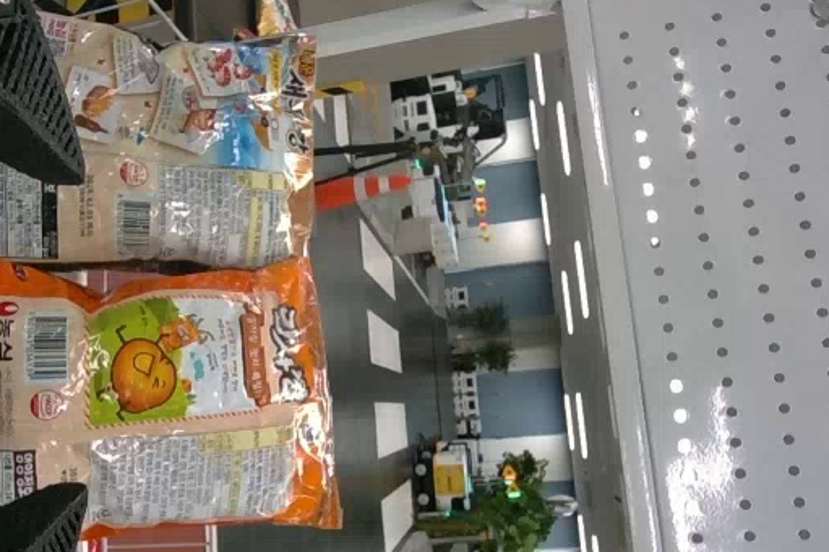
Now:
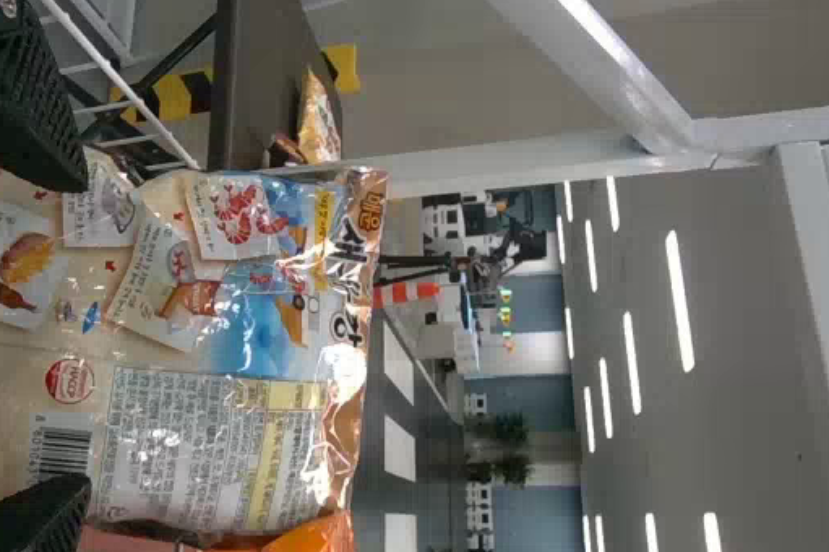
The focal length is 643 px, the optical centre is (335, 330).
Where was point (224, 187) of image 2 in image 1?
[211, 51]
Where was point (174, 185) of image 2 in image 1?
[180, 51]
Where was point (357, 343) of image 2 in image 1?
[305, 151]
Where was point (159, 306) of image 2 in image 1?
[180, 126]
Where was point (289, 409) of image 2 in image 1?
[265, 189]
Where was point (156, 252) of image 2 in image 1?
[175, 93]
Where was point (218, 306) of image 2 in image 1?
[216, 124]
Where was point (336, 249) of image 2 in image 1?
[286, 89]
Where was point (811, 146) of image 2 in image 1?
out of view
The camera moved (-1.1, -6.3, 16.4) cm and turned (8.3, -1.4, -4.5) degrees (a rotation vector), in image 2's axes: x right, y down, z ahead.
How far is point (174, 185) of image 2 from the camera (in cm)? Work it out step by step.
Match in image 1: (180, 51)
Lens distortion: small
With the camera's turn undone = (180, 51) rotated by (-8.3, 1.4, 4.5) degrees = (221, 147)
Shift in x = 221 − 174 = 47 px
Pixels from centre = 221 − 335 = -114 px
Depth = (focal length × move right − pixels from centre × move ahead) / shift = (643 × (-1.1) − (-114) × 16.4) / 47 = (-707.3 − (-1869.6)) / 47 = 1162.3 / 47 = 24.7 cm
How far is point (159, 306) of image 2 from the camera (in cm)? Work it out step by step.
Match in image 1: (180, 126)
Lens distortion: small
With the camera's turn undone = (180, 126) rotated by (-8.3, 1.4, 4.5) degrees = (214, 215)
Shift in y = 215 − 306 = -91 px
Pixels from centre = 215 − 330 = -115 px
Depth = (focal length × move down − pixels from centre × move ahead) / shift = (643 × (-6.3) − (-115) × 16.4) / (-91) = (-4050.9 − (-1886)) / (-91) = -2164.9 / (-91) = 23.8 cm
